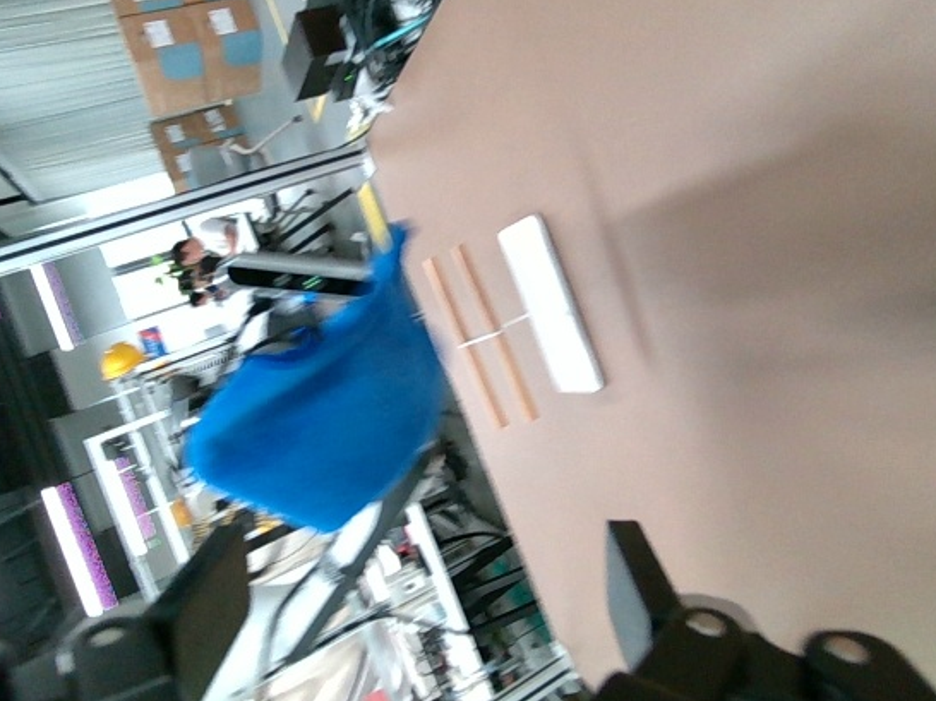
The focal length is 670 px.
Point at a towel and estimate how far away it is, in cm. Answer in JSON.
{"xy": [323, 398], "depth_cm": 35.4}
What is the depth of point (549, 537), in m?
1.179
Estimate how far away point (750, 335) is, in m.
0.581
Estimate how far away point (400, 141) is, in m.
1.182
